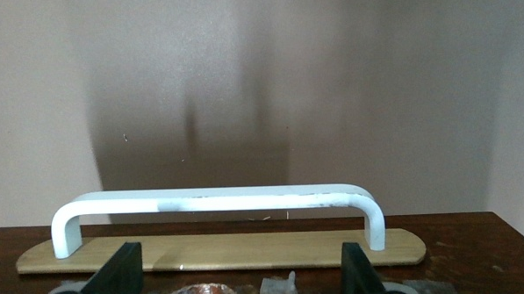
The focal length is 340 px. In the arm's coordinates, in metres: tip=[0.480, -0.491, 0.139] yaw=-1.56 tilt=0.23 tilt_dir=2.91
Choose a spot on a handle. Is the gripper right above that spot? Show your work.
Handle: pixel (218, 203)
Where the gripper would land: (261, 142)
Gap right in the image ~ -0.012 m
Gap up in the image ~ 0.020 m (measured in the arm's xy plane; from this camera angle, the point appears below the landing spot)
Image right, in the arm's axes = (cos(yaw), sin(yaw)) = (cos(-1.56), sin(-1.56)) = (0.011, -1.000)
Image up, in the arm's axes = (-sin(yaw), cos(yaw)) = (1.000, 0.011)
Move = gap right * image right + gap up * image up = -0.012 * (0.011, -1.000) + 0.020 * (1.000, 0.011) = (0.020, 0.012) m
Target = tip + move = (0.480, -0.491) + (0.020, 0.012) = (0.500, -0.479) m
Length of the move = sqrt(0.020**2 + 0.012**2) = 0.023 m
Lined up (within 0.02 m)? 0.023 >= 0.02, so no
